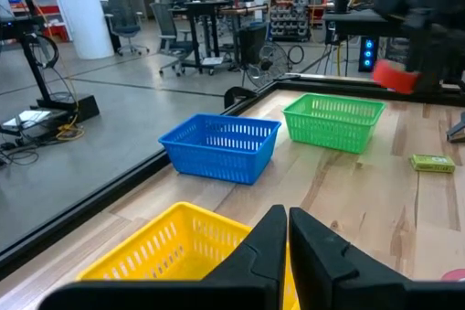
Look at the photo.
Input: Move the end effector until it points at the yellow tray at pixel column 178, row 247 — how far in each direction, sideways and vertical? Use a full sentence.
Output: Getting the TCP in line with the yellow tray takes 95 mm to the left and 130 mm down.
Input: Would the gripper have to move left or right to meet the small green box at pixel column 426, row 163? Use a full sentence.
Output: To grasp the small green box at pixel column 426, row 163, the jaws have to slide right.
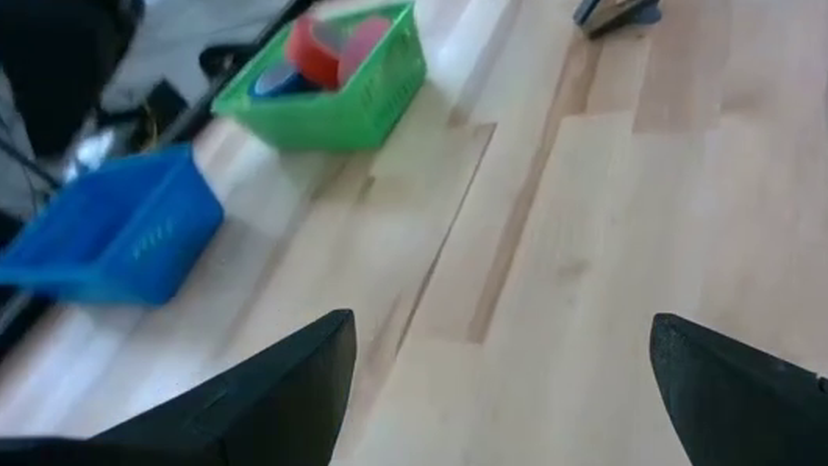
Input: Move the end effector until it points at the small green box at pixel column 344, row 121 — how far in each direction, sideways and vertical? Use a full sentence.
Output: Getting the TCP in line with the small green box takes 90 mm to the left and 16 mm up.
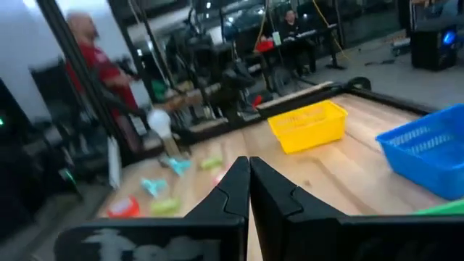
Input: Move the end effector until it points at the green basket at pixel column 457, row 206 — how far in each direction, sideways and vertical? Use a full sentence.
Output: Getting the TCP in line with the green basket at pixel column 457, row 206 takes 197 mm to the right and 87 mm down.
